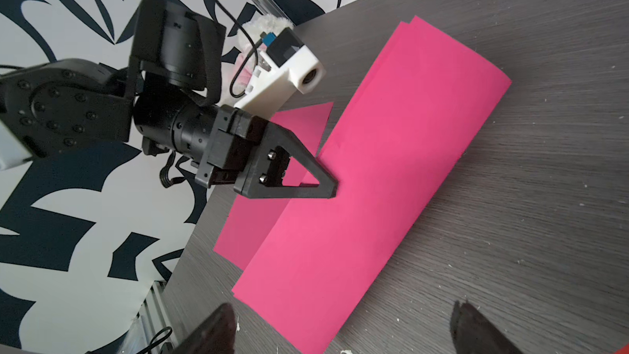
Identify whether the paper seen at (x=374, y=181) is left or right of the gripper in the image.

right

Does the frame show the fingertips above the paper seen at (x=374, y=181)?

no

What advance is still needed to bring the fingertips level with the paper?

approx. 139 mm

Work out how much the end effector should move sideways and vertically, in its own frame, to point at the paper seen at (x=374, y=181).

19 mm to the right, then 26 mm down

